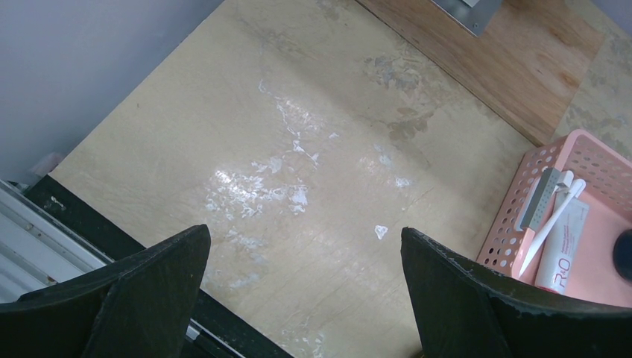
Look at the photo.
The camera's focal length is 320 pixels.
Query: How far does the hand need to go straight ahead to be even with the pink basket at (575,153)? Reply in plain English.
Result: About 220 mm along the axis.
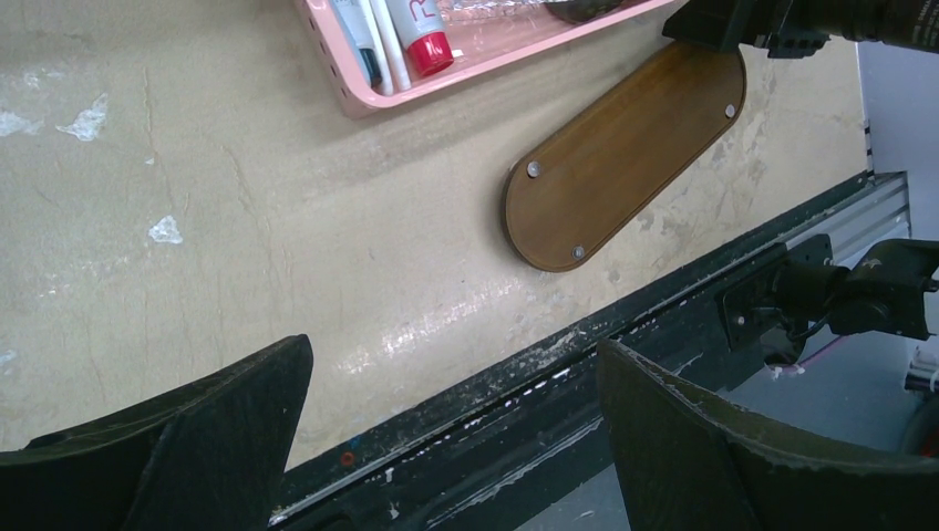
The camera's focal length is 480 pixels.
Query: How far does the hand need to go straight ahead to be even with the smooth brown oblong tray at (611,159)? Reply in plain English.
Result: About 258 mm along the axis.
